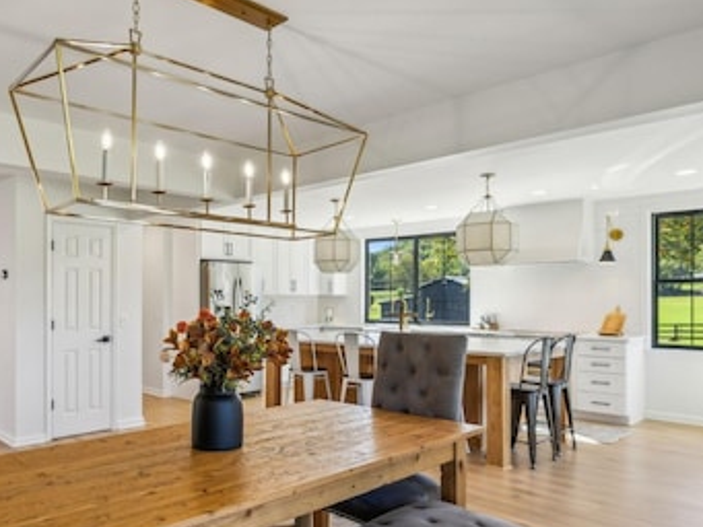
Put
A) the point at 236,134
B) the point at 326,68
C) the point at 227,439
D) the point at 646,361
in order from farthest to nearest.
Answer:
the point at 646,361, the point at 236,134, the point at 326,68, the point at 227,439

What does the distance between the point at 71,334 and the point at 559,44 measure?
426 cm

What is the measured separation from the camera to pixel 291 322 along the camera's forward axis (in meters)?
8.99

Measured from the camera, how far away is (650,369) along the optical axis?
7.02m

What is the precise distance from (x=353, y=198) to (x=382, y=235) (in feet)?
8.78

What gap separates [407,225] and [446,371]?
20.3 feet

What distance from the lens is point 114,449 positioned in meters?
2.00

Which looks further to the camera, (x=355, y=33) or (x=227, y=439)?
(x=355, y=33)

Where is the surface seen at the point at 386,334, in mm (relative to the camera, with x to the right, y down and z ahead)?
(163, 379, 3169)

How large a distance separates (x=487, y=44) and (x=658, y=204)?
187 inches

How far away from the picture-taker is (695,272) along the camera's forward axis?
6.95m

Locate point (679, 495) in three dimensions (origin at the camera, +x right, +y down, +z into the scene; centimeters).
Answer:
(212, 155, 422)

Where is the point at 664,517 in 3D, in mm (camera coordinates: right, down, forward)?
(1814, 1520, 3742)

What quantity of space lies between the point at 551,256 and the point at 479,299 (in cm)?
122

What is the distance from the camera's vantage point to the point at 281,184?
5.02 metres

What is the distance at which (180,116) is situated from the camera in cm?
402

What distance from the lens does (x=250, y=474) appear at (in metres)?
1.81

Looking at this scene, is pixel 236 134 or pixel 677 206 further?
pixel 677 206

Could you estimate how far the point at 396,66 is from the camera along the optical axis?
3.42m

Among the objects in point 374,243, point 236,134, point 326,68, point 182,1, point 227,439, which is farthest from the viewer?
point 374,243

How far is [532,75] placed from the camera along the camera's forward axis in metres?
3.62

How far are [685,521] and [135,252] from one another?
15.5ft

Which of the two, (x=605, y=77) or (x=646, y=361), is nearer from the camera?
(x=605, y=77)
